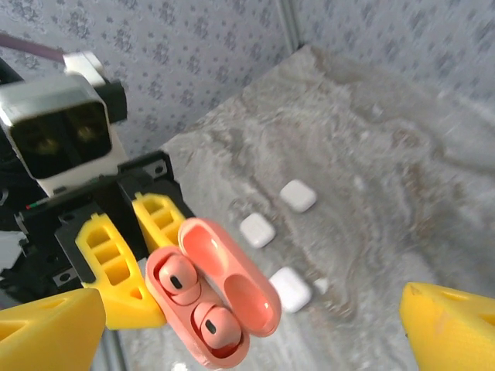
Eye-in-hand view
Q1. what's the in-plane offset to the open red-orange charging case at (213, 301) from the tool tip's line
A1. About 16 millimeters left and 31 millimeters down.

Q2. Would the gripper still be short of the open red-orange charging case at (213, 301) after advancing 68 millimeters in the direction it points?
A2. no

